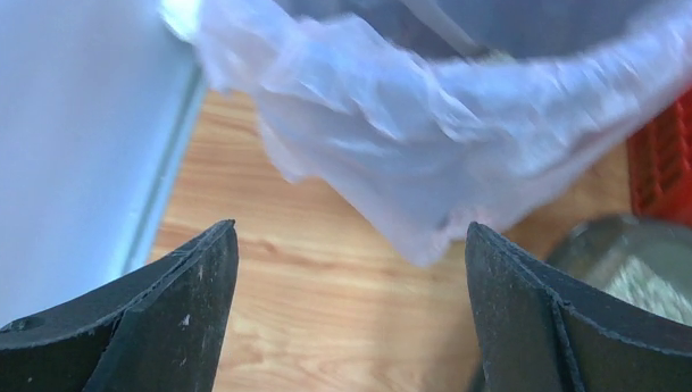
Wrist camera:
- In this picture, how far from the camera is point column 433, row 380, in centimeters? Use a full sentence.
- Point column 433, row 380 lies at roughly 39.4 cm from the camera.
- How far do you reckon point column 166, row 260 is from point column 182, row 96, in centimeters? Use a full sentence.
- The estimated distance from point column 182, row 96 to point column 166, row 260 is 50.9 cm.
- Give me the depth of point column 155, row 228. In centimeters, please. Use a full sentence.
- The z-distance from the camera to point column 155, row 228 is 48.6 cm.
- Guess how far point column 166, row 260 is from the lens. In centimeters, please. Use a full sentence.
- Point column 166, row 260 has a depth from the camera of 10.9 cm.
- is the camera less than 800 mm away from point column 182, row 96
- yes
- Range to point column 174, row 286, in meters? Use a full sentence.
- Point column 174, row 286 has a depth from the camera of 0.097 m.
